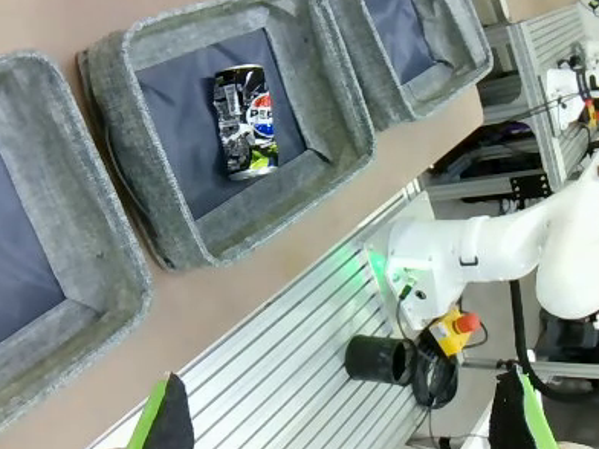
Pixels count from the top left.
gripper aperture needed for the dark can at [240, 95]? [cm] about 5.6 cm
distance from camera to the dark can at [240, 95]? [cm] about 53.6 cm
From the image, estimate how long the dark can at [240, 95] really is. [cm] about 11.1 cm
